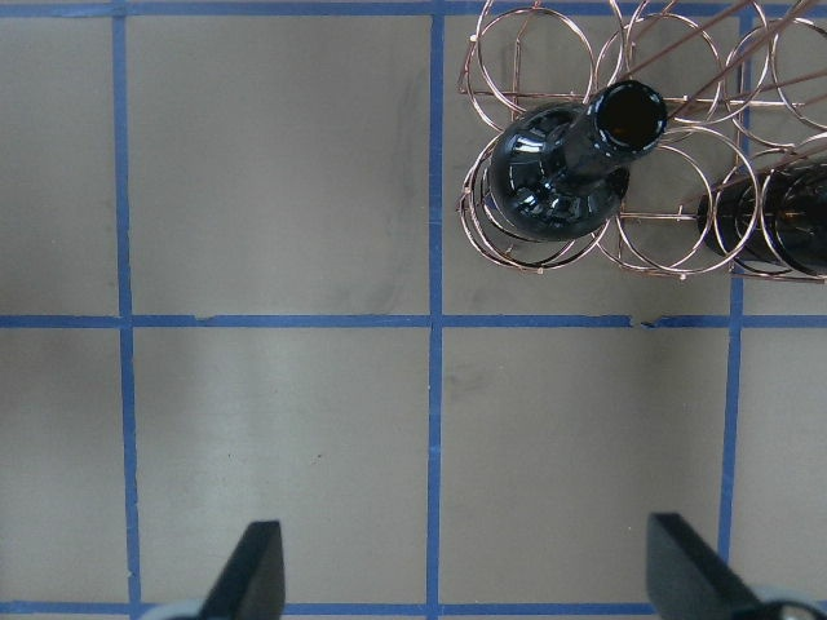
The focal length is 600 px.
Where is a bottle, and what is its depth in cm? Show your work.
Position in the image: (558, 173)
Edges: (564, 104), (601, 225)
Size in pixels = √((601 − 564)² + (225 − 104)²) = 127 px
Physical size ≈ 6.3 cm
Distance from the camera = focal length × physical size ÷ size in pixels = 600 × 6.3 ÷ 127 = 29.8 cm
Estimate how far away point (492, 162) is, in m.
0.314
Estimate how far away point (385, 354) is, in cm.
47.3
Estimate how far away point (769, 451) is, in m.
0.480
